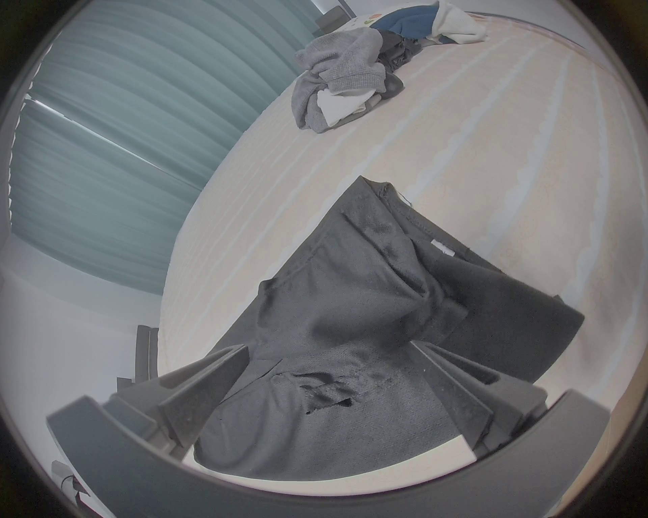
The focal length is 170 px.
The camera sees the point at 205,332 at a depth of 31.1 cm.
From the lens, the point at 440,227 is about 12.4 cm away.
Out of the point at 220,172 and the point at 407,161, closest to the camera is the point at 407,161.
